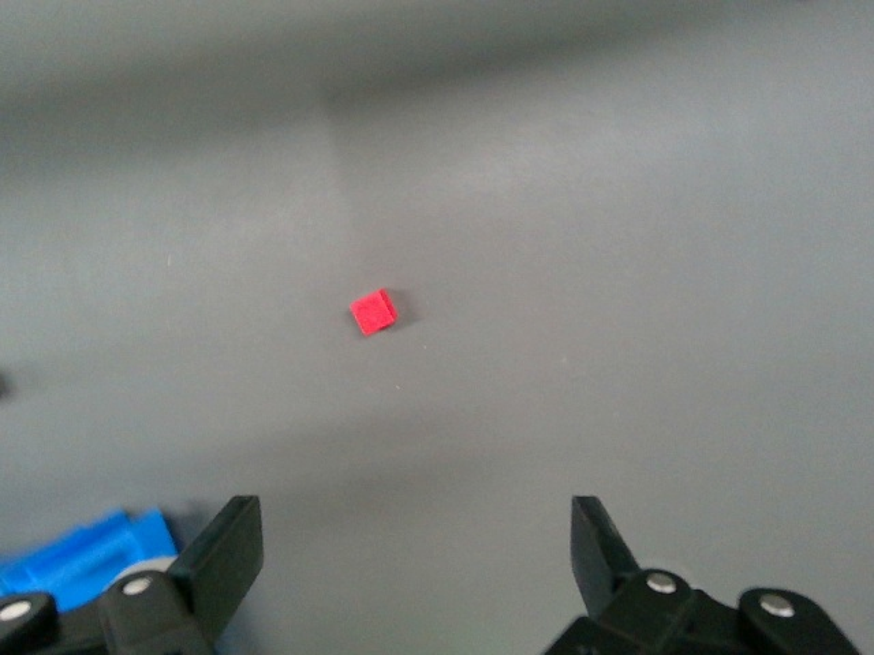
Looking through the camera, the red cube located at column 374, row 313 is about 58.1 centimeters away.
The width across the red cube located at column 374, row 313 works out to 4.4 centimeters.
